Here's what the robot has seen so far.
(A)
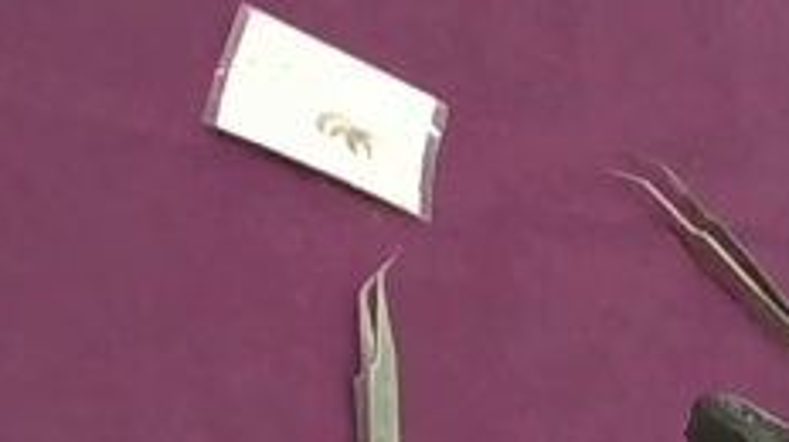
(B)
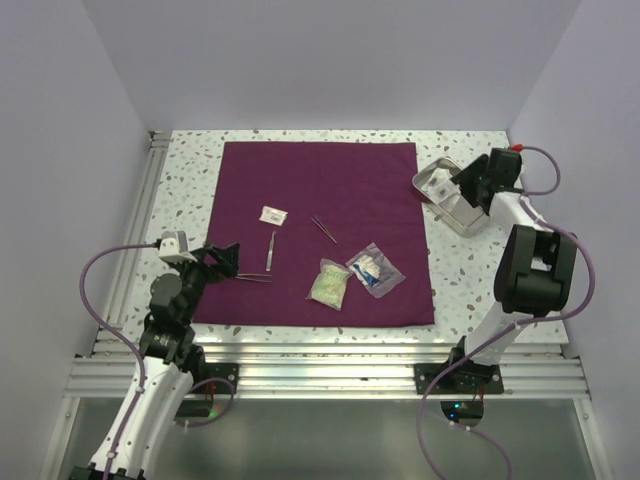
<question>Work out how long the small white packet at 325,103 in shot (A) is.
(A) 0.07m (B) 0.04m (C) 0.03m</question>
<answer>(A)</answer>
